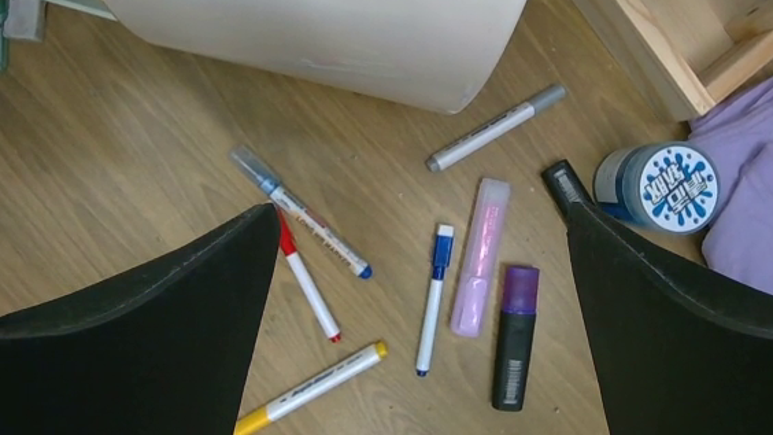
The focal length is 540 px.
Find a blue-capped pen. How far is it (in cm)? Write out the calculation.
Position in the image: (443, 247)
Opposite edges: (423, 377), (446, 225)
Apparent size = √((446 − 423)² + (377 − 225)²) = 154 px
Physical size ≈ 11.2 cm
Depth = focal length × physical size ÷ apparent size = 540 × 11.2 ÷ 154 = 39.3 cm
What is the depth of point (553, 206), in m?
0.425
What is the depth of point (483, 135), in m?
0.410
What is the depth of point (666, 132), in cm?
44.3
